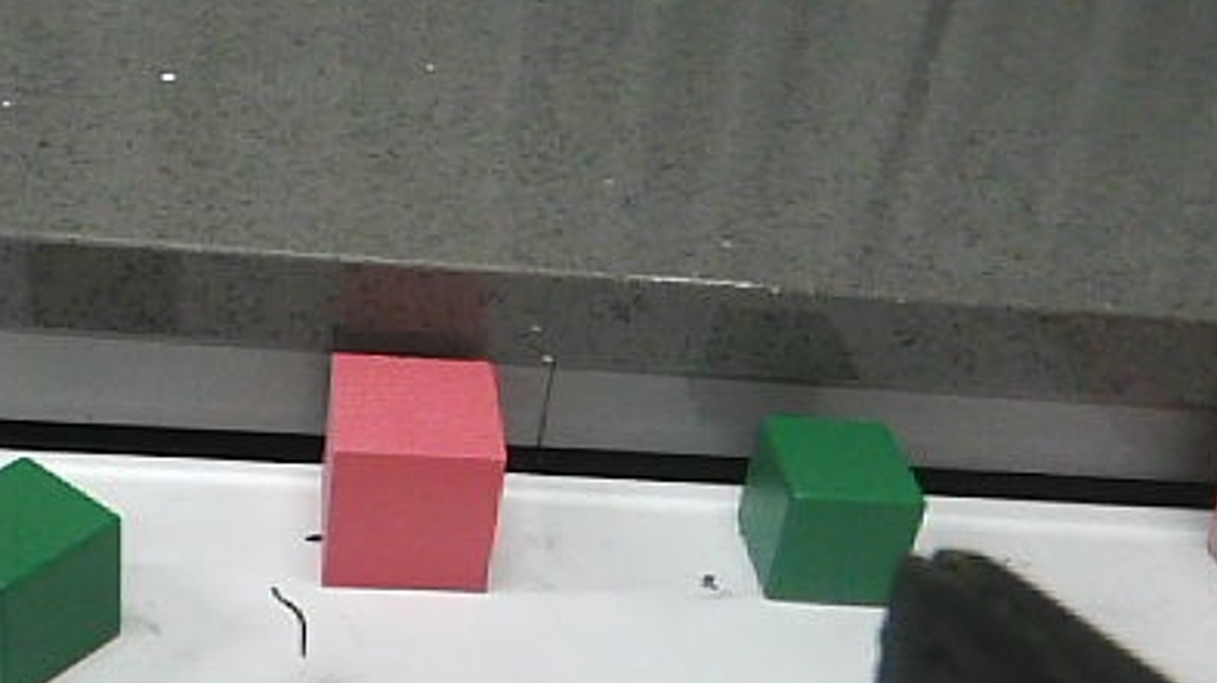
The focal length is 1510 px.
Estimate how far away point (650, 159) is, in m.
0.647
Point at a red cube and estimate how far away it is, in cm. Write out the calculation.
Location: (418, 421)
Edge pixels: (407, 589), (420, 361)
Size in pixels = √((420 − 407)² + (589 − 361)²) = 228 px
Physical size ≈ 8.1 cm
Distance from the camera = focal length × physical size / size in pixels = 1510 × 8.1 / 228 = 53.6 cm
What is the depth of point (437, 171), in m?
0.618
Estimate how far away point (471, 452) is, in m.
0.510
